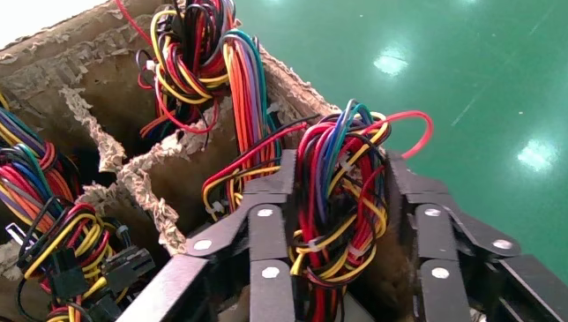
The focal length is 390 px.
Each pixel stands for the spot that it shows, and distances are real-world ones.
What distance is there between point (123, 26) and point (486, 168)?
3.686 feet

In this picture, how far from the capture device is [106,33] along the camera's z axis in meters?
0.244

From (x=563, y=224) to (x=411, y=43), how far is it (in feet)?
2.550

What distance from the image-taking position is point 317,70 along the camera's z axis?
4.398 feet

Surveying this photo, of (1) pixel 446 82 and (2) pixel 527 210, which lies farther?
(1) pixel 446 82

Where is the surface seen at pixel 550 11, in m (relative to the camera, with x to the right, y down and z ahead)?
(1.058, -0.596, 1.424)

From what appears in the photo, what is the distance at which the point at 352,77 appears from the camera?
1313mm

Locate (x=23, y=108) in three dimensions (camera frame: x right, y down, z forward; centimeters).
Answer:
(-15.0, -3.0, 23.5)

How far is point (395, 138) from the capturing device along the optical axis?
118.0 centimetres

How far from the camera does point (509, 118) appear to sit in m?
1.193

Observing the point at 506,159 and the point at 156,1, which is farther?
the point at 506,159

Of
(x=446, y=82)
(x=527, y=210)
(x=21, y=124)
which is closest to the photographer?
(x=21, y=124)

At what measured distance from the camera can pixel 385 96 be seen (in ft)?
4.150

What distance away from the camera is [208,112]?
8.78 inches

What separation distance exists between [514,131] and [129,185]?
1267 mm

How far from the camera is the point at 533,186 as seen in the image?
1072mm

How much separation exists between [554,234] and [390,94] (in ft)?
2.084

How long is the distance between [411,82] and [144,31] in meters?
1.177

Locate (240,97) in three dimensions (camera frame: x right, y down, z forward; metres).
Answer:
(-0.020, -0.029, 0.179)

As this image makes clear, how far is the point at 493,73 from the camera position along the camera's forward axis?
1.285 meters

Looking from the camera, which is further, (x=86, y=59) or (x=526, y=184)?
(x=526, y=184)

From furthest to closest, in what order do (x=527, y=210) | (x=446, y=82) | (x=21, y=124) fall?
1. (x=446, y=82)
2. (x=527, y=210)
3. (x=21, y=124)

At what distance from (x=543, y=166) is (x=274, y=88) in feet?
3.930
